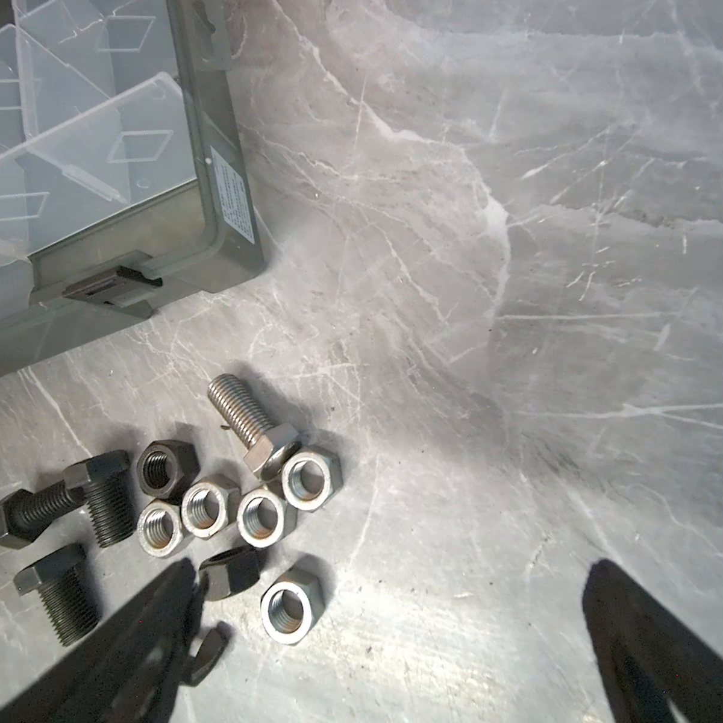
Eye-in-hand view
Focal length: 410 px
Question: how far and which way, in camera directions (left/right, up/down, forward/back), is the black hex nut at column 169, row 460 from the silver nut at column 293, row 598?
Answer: Left: 0.067 m, then up: 0.052 m, then forward: 0.023 m

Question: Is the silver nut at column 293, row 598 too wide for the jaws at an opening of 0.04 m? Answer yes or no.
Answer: No

